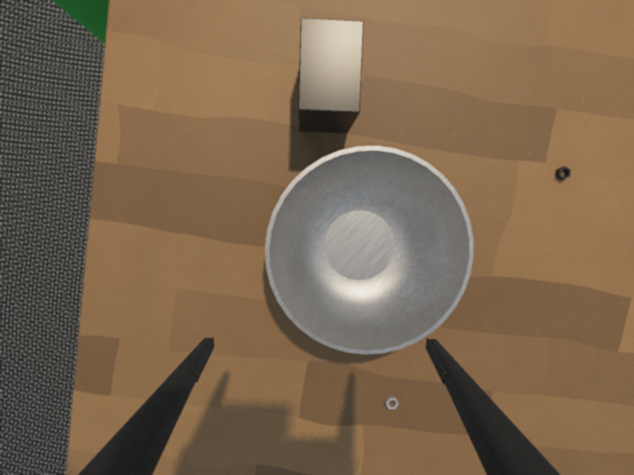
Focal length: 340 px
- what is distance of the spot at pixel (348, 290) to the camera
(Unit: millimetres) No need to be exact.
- 289 mm.
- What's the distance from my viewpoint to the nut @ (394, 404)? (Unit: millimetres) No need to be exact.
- 302 mm.
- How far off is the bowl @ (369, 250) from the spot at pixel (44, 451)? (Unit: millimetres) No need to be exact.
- 1165 mm.
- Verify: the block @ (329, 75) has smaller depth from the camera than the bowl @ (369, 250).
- Yes.
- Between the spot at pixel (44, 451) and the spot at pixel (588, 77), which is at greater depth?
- The spot at pixel (44, 451).
